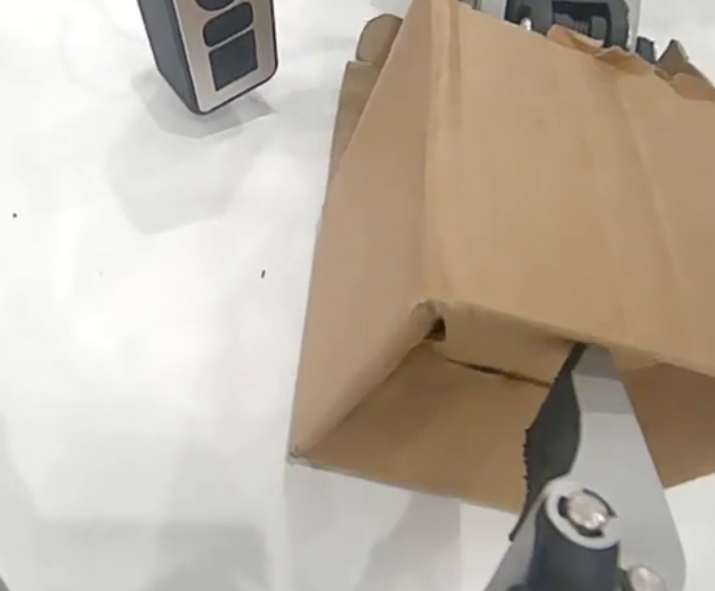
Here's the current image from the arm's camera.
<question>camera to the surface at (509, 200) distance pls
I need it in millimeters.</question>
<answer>about 118 mm</answer>
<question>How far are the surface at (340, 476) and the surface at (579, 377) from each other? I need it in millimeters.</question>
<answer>about 79 mm</answer>
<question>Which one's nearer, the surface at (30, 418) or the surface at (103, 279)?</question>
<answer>the surface at (30, 418)</answer>
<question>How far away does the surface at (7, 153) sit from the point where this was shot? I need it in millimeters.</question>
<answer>about 186 mm</answer>
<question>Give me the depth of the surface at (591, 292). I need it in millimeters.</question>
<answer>about 112 mm</answer>
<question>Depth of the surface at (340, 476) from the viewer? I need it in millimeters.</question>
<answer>about 169 mm</answer>
